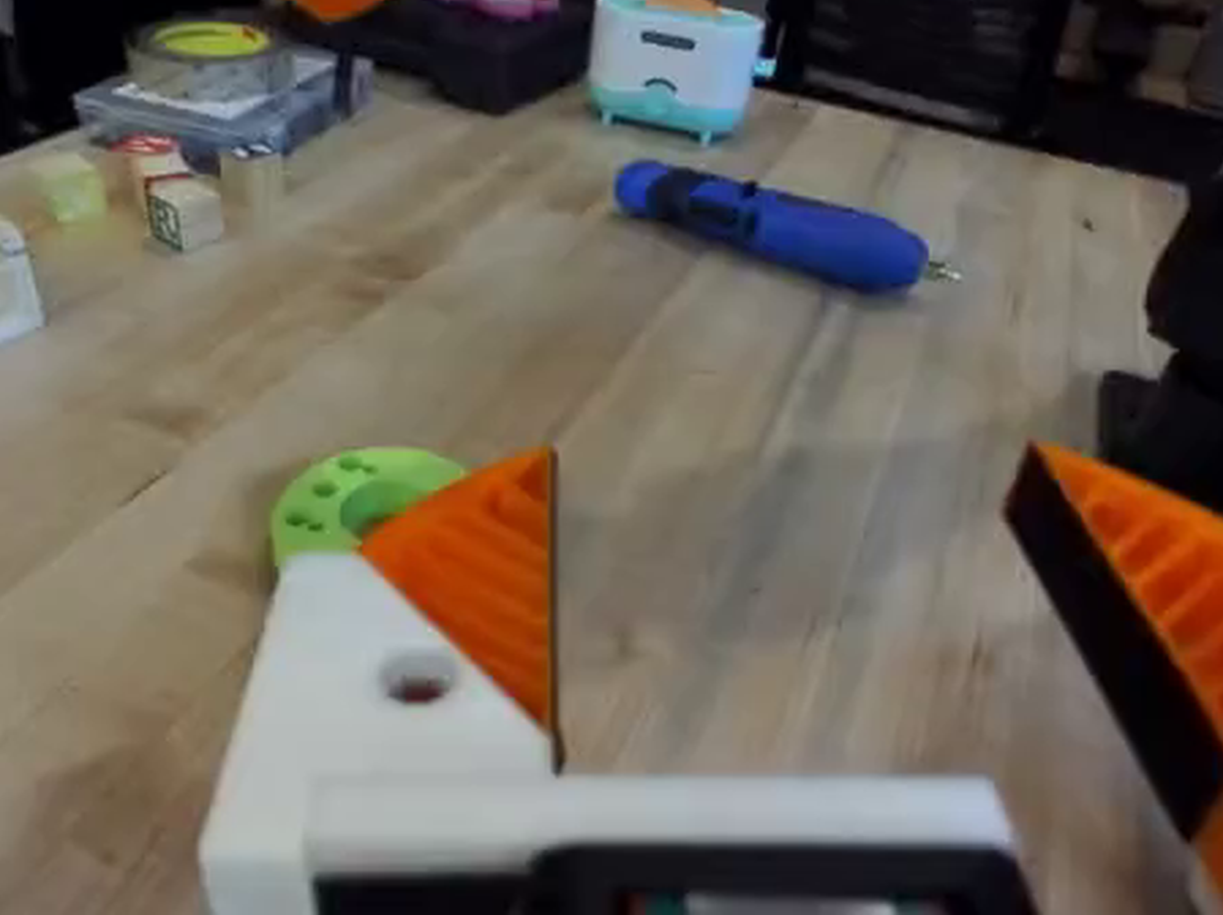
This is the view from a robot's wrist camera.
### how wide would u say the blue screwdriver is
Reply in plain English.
That'd be about 1.6 inches.

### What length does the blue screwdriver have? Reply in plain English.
Around 9.2 inches long.

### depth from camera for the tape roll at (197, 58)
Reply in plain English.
I'd estimate 26.6 inches.

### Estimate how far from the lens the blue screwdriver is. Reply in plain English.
The depth is 24.0 inches.

